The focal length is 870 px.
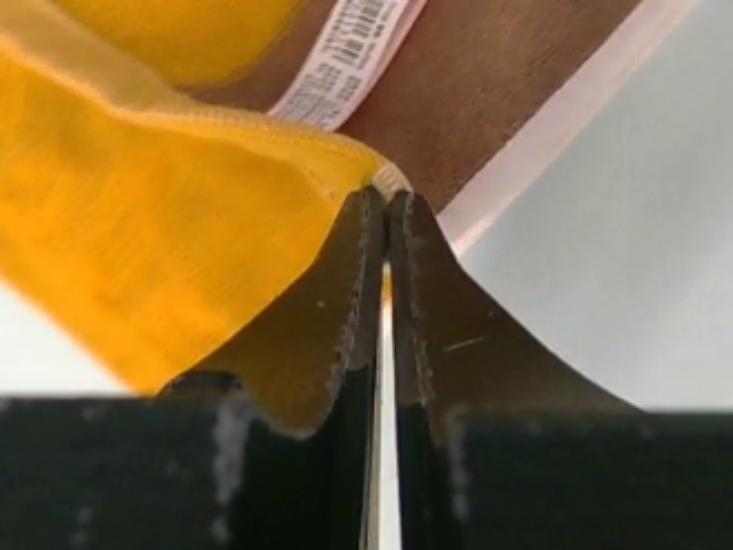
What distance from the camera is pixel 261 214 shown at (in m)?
0.219

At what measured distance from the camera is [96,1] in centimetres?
21.5

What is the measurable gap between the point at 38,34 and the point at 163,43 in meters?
0.032

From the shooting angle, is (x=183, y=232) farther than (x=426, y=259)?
Yes

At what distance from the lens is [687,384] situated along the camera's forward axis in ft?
0.785

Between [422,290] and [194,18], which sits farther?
[194,18]

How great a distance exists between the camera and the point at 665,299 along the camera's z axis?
23.6cm

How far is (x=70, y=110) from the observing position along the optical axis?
22.2 centimetres

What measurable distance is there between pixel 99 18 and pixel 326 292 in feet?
0.470

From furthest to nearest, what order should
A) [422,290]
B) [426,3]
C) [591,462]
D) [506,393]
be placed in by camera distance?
[426,3], [422,290], [506,393], [591,462]

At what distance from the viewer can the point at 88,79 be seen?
0.217 meters

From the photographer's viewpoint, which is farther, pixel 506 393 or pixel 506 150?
pixel 506 150

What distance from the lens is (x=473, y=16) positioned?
0.197 m

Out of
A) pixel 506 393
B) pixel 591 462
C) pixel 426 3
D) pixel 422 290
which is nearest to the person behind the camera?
pixel 591 462

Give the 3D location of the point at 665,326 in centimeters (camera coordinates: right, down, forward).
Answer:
(7.8, 1.2, 23.7)

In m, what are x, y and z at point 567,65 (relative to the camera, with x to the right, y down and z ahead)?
(0.045, -0.048, 0.199)

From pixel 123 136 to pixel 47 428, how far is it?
0.202 metres

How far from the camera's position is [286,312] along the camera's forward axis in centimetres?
9.8

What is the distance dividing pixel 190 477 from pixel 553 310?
21.0cm

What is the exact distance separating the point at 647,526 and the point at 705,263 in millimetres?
211

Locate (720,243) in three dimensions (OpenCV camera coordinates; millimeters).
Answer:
(90, -9, 230)

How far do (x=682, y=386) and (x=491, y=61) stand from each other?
104mm

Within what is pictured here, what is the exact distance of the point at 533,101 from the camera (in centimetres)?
19.9
